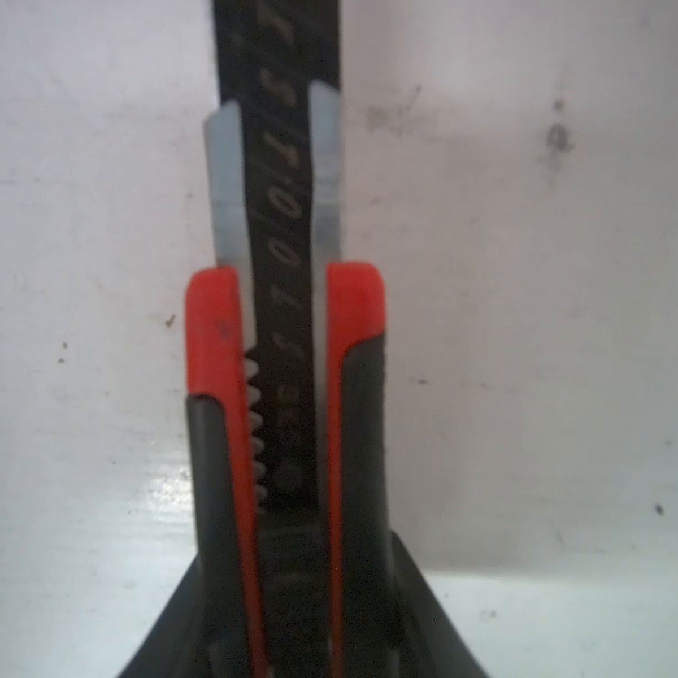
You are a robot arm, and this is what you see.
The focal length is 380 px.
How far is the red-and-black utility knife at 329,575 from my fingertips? Roughly 3.1 centimetres.
